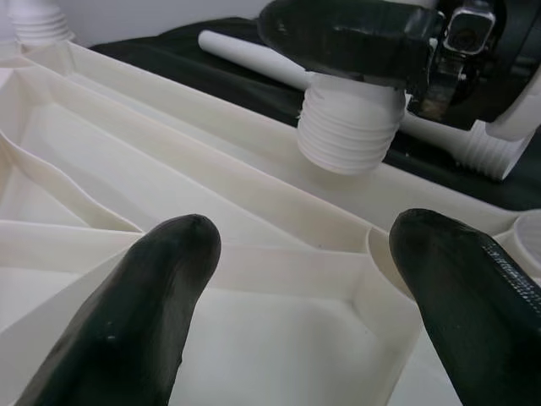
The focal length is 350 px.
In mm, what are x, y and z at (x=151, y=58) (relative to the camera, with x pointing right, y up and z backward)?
(-140, 166, -393)

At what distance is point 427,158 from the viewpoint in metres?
0.28

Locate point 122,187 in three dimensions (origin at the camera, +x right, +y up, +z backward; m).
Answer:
(-0.094, 0.010, -0.212)

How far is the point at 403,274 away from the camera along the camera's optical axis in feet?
0.32

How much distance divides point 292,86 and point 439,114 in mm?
252

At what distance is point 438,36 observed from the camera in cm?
10.1

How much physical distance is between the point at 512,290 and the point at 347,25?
0.09 meters

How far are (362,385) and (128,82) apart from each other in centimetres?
28.4

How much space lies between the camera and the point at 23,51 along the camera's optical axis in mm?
319

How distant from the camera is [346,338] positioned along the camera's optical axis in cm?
14.5

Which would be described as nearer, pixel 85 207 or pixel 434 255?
pixel 434 255

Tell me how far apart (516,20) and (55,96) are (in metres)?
0.32

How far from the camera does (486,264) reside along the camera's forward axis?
65mm

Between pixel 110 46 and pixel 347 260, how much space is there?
0.41 metres

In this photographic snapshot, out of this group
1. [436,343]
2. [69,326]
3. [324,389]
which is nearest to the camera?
[69,326]

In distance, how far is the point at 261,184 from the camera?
0.20m

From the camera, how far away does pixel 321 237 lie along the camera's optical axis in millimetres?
181

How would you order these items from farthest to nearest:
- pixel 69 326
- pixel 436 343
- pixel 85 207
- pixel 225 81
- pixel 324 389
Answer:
pixel 225 81 > pixel 85 207 > pixel 324 389 > pixel 436 343 > pixel 69 326

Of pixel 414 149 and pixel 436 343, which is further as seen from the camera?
pixel 414 149

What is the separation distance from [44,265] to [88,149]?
10.9 centimetres

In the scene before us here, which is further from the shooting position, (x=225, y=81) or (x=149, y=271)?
(x=225, y=81)

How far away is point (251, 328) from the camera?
0.469 feet

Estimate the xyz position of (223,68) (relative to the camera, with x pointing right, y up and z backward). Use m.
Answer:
(-0.058, 0.154, -0.392)
